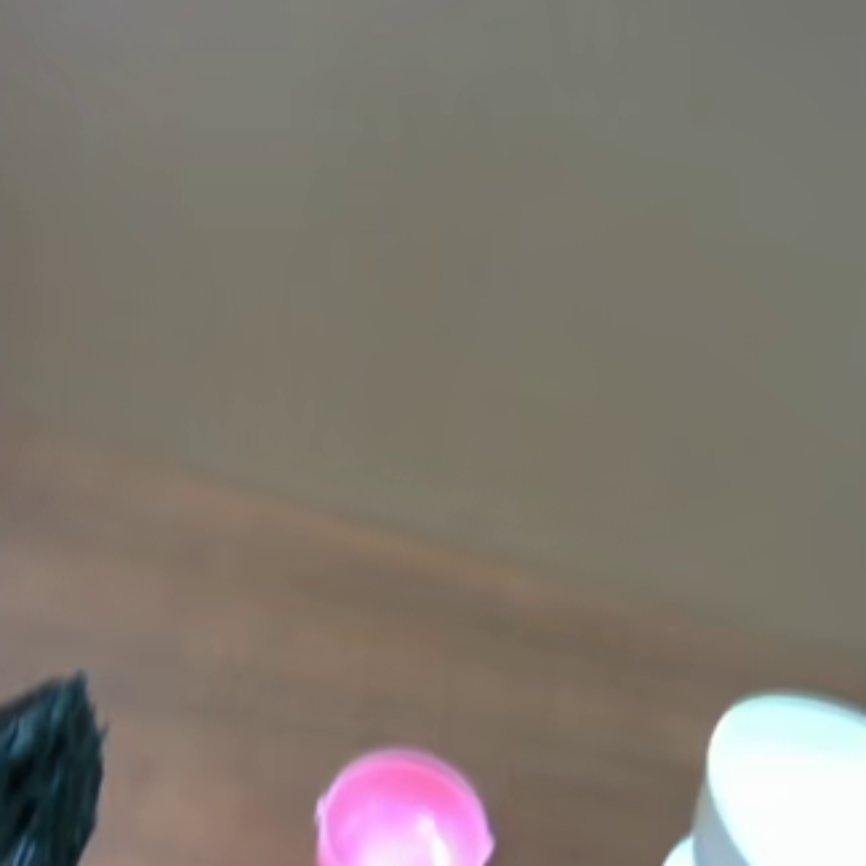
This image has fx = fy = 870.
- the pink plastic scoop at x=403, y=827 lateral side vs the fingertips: left
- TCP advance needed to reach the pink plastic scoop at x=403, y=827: 0.202 m
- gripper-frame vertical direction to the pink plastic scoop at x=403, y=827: down
